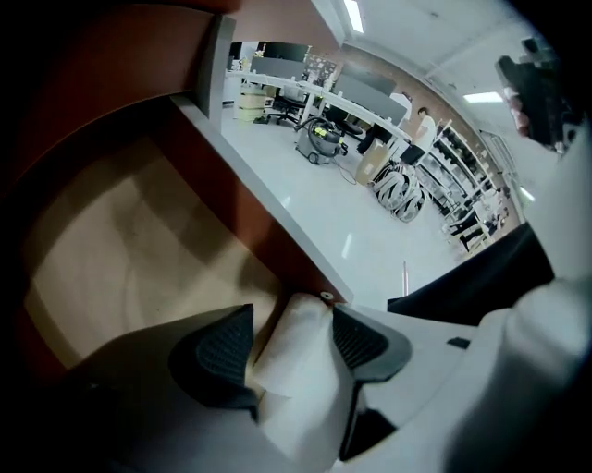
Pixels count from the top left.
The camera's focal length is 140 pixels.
- How far off is the spot at (212, 155) from whoever took this picture? (Unit: centimetres) Just the number.
= 6.5
- Judge whether the reddish-brown side wall located at (251, 217) lies more than 6 centimeters away from the camera.
= Yes
- The spot at (270, 312) and the spot at (415, 259): which one is nearer to the camera?
= spot at (270, 312)
- How much distance lies between the reddish-brown side wall located at (251, 217) and the spot at (212, 155), point to point? (Unit: centimetres) Just the number.
= 4.5
